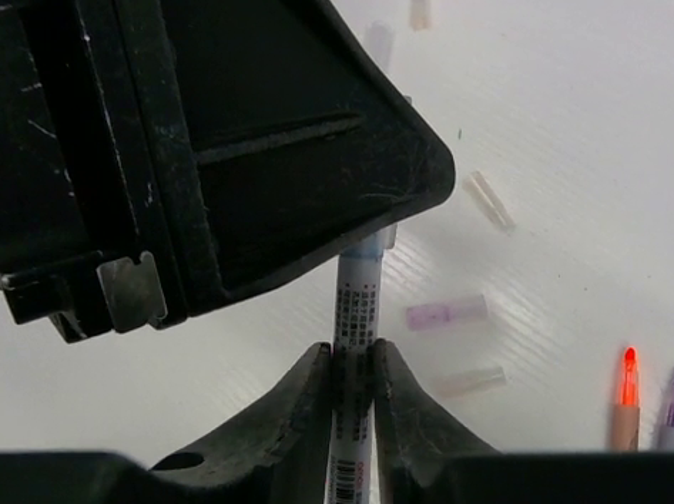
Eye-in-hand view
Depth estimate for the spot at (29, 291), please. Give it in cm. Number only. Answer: 7.2
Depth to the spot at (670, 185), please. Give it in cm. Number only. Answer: 25.9
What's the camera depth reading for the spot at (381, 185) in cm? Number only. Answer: 12.4
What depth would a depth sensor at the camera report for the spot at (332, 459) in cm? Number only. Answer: 13.9
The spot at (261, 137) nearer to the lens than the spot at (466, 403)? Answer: yes
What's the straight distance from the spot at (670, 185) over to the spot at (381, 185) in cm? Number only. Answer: 20.2
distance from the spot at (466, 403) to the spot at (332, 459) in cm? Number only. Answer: 14.1
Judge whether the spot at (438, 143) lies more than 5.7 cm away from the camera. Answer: yes
